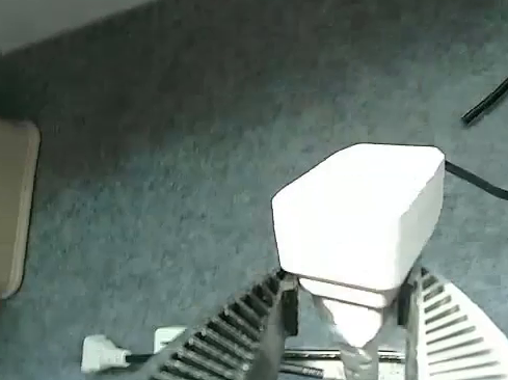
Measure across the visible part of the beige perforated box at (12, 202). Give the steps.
True size: about 12.6 cm
Opposite edges: (12, 124), (12, 293)
Size in the image = 293 - 124 = 169 px
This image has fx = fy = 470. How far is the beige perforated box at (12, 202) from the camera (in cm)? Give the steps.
Depth = focal length * true size / size in the image = 470 * 12.6 / 169 = 35.0 cm
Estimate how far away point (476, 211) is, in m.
0.250
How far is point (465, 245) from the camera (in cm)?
24.9
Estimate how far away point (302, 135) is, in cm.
29.0
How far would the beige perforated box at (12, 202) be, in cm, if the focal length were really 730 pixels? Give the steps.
Depth = focal length * true size / size in the image = 730 * 12.6 / 169 = 54.4 cm
